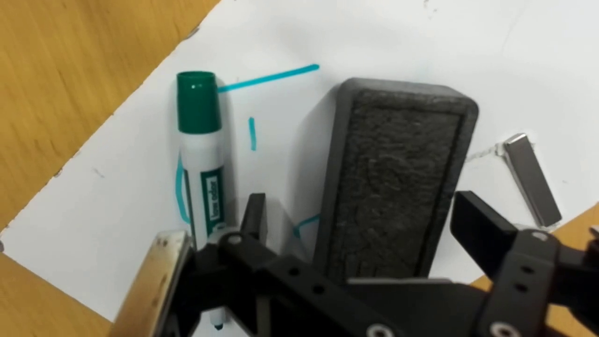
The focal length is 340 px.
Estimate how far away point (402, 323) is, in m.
0.081
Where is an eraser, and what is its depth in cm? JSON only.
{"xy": [393, 182], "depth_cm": 13.7}
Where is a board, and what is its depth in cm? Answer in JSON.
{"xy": [117, 196], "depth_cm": 17.3}
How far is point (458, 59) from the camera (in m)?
0.154
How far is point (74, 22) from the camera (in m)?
0.143
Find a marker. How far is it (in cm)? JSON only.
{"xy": [200, 144], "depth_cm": 14.2}
